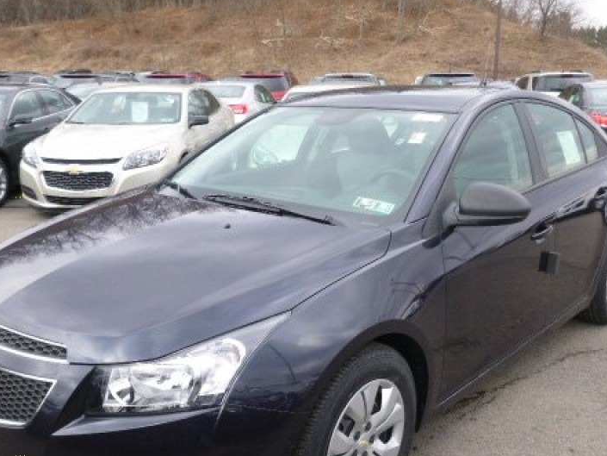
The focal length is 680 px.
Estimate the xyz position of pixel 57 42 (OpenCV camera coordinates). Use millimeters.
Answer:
(-17093, -12848, 46834)

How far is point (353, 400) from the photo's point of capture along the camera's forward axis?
2.45m

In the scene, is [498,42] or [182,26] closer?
[498,42]

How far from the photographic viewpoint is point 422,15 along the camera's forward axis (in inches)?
1690

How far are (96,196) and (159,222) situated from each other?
4984mm

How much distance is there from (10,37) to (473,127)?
172 feet

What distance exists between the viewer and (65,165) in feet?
25.5

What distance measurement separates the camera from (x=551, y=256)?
3.71 m

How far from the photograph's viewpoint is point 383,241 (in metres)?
2.74

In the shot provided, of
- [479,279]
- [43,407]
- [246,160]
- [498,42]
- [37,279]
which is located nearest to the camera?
[43,407]

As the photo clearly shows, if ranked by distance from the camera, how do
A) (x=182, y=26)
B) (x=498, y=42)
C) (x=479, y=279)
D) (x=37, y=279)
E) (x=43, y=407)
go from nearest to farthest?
1. (x=43, y=407)
2. (x=37, y=279)
3. (x=479, y=279)
4. (x=498, y=42)
5. (x=182, y=26)

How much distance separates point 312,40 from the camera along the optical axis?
42.2 m

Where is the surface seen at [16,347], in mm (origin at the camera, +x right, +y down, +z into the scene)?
(-957, 400, 2252)

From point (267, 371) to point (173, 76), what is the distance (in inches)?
834

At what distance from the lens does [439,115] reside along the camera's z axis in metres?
3.46

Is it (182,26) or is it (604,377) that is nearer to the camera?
(604,377)

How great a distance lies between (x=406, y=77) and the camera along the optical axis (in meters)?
36.3

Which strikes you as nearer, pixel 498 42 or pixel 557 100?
pixel 557 100

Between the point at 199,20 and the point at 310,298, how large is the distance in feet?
157

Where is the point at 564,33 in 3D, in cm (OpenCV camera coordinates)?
(1702, -1270, 4500)

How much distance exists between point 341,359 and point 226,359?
16.5 inches

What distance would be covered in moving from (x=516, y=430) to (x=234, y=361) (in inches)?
73.1

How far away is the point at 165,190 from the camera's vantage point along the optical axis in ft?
12.0
